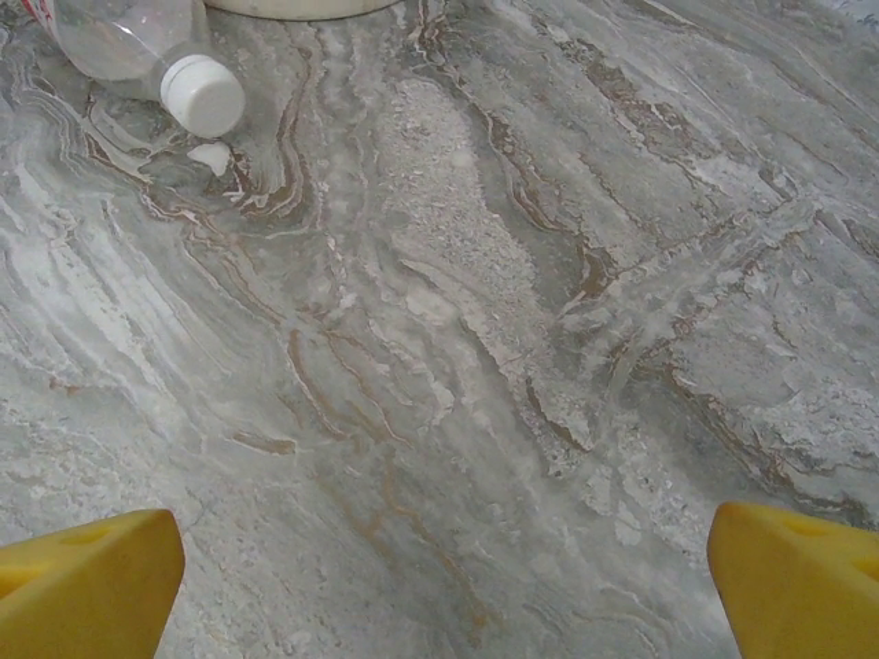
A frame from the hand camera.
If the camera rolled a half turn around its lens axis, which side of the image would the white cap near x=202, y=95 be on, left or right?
right
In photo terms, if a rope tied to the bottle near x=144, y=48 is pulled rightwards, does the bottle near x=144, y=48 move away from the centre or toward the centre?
toward the centre
